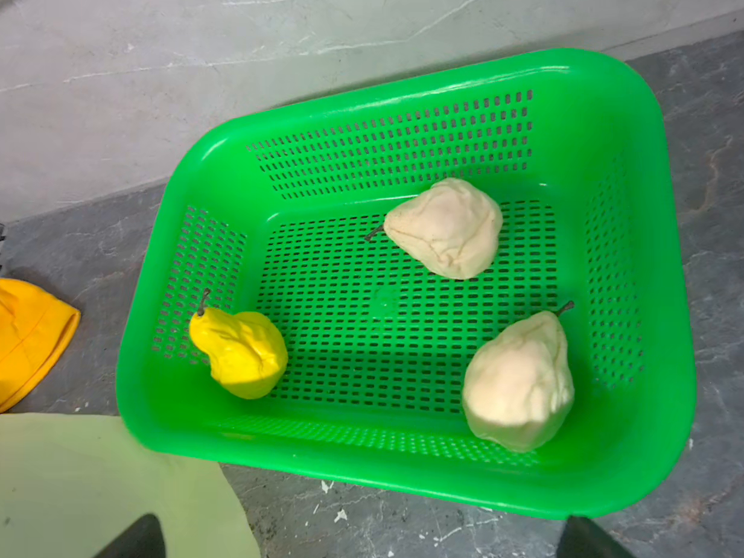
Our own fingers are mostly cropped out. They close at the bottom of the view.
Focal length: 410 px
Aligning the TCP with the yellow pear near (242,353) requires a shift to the left.
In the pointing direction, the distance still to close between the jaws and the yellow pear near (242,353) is 0.214 metres.
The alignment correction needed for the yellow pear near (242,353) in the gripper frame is 0.108 metres left and 0.094 metres down.
